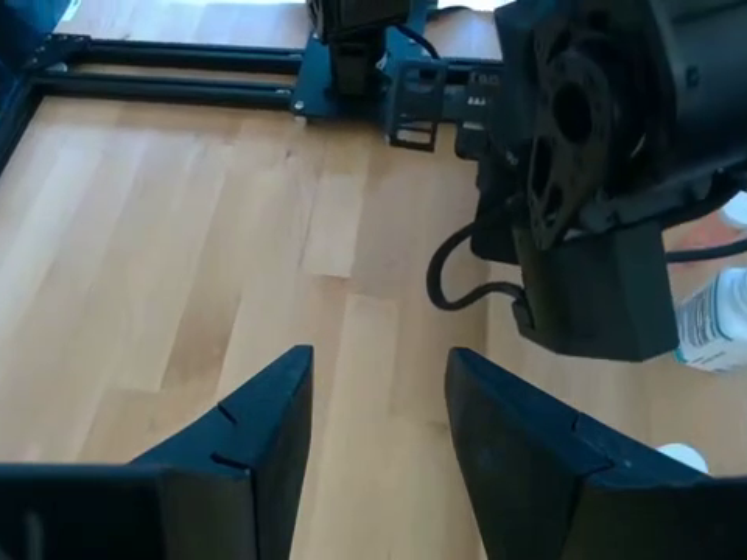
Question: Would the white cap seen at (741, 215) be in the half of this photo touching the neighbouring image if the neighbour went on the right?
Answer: yes

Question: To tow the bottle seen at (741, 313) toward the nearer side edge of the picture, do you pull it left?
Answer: no

